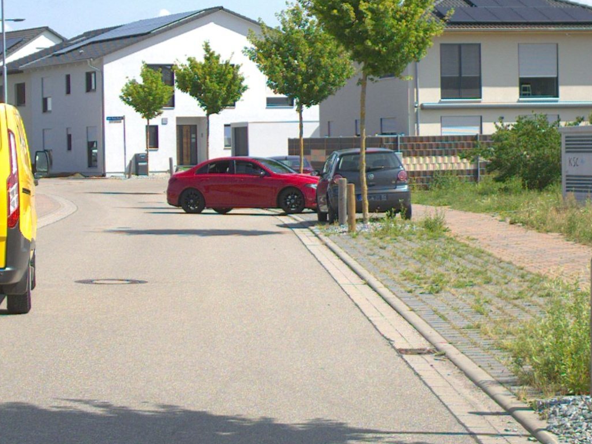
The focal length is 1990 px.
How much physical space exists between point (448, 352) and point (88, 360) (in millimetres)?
2934

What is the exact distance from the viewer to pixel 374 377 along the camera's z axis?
46.0ft

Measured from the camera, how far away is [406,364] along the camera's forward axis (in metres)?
14.8

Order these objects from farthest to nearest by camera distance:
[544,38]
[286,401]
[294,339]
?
[544,38] > [294,339] > [286,401]

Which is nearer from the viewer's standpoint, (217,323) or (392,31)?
(217,323)

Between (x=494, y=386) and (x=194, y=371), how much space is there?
2.22 m

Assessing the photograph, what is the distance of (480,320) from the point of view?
18226 mm

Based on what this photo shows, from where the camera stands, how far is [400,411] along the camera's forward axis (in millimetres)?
12152

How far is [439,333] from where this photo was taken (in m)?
17.2

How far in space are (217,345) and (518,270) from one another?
830 centimetres

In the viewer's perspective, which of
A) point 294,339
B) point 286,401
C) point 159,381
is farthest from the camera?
point 294,339

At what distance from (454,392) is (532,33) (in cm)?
6382

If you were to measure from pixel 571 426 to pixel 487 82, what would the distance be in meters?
64.9

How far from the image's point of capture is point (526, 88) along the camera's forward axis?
76.1m

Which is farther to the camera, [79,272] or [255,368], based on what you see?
[79,272]

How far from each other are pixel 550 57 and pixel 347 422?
66.0 metres

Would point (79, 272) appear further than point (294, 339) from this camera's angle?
Yes

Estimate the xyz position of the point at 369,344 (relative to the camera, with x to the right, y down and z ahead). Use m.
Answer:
(0.61, 1.01, 16.47)

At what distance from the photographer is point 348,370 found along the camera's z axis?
572 inches

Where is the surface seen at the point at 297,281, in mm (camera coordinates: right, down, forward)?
(10, 704, 23748)

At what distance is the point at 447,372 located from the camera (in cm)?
1438

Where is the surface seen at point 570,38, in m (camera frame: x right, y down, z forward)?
(10.54, -7.01, 76.61)

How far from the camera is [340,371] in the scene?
1431 centimetres
